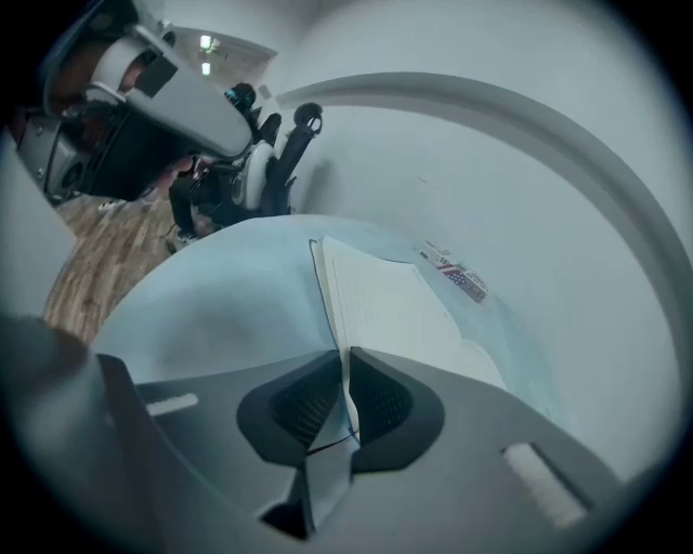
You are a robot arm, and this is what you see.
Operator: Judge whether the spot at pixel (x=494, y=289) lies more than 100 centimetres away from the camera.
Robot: no
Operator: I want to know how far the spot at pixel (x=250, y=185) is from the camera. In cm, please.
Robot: 81.2
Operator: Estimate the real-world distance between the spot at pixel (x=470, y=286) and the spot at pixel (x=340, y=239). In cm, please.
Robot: 37.0
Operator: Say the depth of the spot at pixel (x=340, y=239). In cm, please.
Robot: 34.7
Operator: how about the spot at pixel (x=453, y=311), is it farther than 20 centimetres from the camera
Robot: yes
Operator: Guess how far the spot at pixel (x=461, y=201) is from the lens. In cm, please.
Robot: 61.0
